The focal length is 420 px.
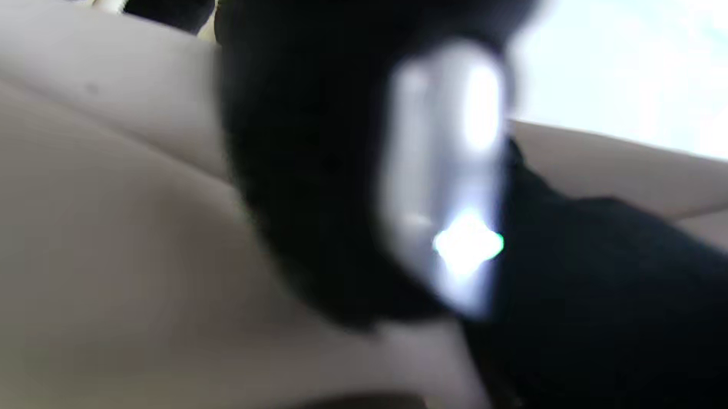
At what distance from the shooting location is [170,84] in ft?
0.232

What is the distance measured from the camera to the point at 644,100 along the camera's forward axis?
550 mm

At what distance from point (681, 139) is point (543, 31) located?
0.216 meters

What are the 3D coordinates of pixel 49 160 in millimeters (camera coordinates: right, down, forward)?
(-51, -7, 64)

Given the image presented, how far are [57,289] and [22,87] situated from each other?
34mm

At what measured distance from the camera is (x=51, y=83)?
67 mm

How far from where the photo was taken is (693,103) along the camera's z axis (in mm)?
565

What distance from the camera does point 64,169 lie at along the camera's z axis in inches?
2.54

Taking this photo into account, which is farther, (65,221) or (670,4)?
(670,4)

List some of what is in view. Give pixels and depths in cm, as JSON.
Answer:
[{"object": "beige fabric", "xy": [45, 262], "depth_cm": 6.2}]

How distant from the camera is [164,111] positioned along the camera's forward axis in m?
0.070

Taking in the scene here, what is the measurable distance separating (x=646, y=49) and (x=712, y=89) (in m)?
0.102

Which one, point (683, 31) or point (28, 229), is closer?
point (28, 229)

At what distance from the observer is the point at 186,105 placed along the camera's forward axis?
0.231ft

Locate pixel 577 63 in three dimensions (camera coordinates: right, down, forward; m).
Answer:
(0.254, -0.169, 0.538)

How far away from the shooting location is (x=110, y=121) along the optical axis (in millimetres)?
68
